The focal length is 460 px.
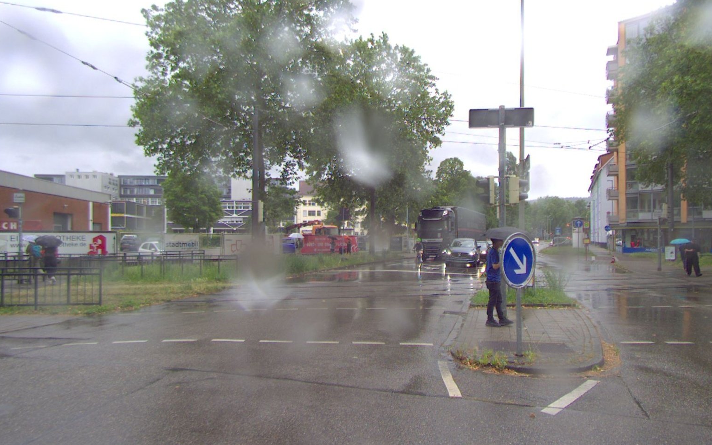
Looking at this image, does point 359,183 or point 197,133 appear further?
point 359,183

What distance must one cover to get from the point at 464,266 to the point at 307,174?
91.2 feet

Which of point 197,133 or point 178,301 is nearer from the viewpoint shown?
point 178,301

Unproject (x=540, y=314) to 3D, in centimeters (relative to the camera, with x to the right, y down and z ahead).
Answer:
(228, 109, 560)

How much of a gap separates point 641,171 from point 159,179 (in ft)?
154

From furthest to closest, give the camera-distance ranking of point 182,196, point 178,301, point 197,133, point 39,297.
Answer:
point 182,196 > point 197,133 > point 178,301 > point 39,297

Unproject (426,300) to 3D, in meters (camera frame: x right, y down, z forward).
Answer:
(0.92, 0.98, 5.94)

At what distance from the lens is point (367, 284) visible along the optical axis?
50.9 feet

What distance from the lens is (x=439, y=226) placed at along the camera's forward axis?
5933 millimetres

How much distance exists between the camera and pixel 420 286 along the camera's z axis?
19.8 feet

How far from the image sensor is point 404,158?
1243 inches

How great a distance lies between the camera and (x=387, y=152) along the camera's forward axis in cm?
3005

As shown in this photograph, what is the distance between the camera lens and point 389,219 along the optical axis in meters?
53.2

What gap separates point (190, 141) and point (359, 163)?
39.3 feet

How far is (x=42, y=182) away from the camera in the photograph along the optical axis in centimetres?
2890

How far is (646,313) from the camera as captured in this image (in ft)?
81.3

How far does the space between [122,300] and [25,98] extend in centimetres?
1083

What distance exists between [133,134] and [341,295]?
48.0ft

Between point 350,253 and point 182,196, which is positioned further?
point 182,196

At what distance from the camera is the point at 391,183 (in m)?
36.8

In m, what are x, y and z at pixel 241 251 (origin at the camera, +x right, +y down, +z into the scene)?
(-7.91, 1.95, 31.57)

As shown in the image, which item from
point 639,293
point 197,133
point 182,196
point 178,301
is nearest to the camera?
point 178,301

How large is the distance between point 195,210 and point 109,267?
1403 inches
